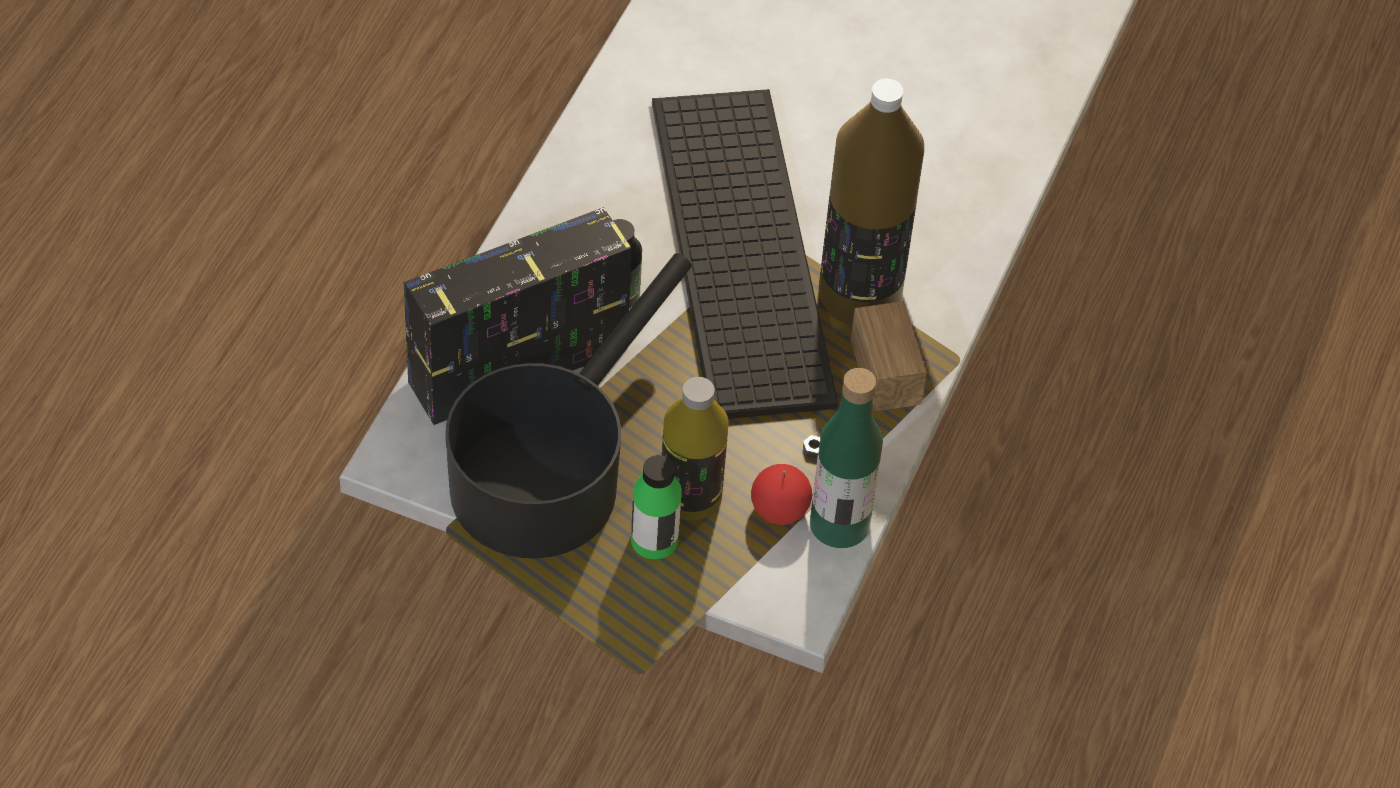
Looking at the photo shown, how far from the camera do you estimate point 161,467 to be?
405.5cm

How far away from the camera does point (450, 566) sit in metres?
3.983

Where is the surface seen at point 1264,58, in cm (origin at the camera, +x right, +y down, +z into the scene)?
(81.8, -48.6, 458.7)

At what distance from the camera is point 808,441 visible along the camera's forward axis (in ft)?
10.411

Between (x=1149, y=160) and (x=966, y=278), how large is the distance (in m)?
1.201

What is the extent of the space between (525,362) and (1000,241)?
54.4cm

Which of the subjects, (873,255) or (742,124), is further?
(742,124)

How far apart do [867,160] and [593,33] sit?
5.009ft

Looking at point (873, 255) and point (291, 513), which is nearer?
point (873, 255)

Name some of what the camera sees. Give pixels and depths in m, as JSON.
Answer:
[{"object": "nut", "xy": [810, 442], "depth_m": 3.178}]

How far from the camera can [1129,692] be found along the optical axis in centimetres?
391.5

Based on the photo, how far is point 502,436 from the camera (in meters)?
3.167

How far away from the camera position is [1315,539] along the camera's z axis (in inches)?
160.22

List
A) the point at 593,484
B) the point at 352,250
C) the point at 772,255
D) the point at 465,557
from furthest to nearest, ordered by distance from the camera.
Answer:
the point at 352,250, the point at 465,557, the point at 772,255, the point at 593,484

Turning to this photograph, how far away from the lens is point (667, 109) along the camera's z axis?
342.9cm

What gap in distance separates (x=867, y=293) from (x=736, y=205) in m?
0.199

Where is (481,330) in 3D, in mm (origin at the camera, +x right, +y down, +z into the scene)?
(-214, -62, 3097)

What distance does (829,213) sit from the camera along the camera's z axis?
3.191 m
